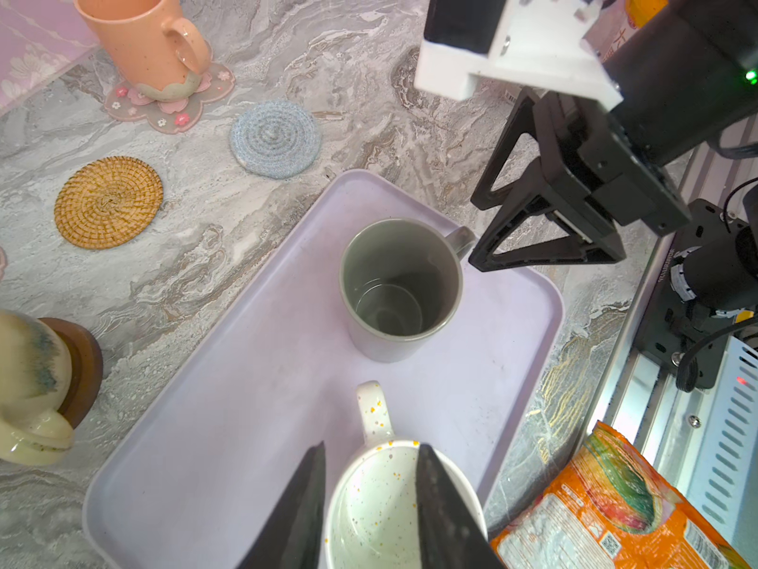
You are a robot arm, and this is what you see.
> Check which of the rattan coaster at pixel <111, 198> and the brown wooden coaster at pixel <85, 352> is farther from the camera.
the rattan coaster
> Width across the grey-blue coaster at pixel <275, 137>, please.
approx. 10.1 cm
> What's the z-distance of the tray from the camera?
approx. 25.7 cm
> depth from camera for the grey-blue coaster at pixel <275, 137>
approx. 37.6 cm
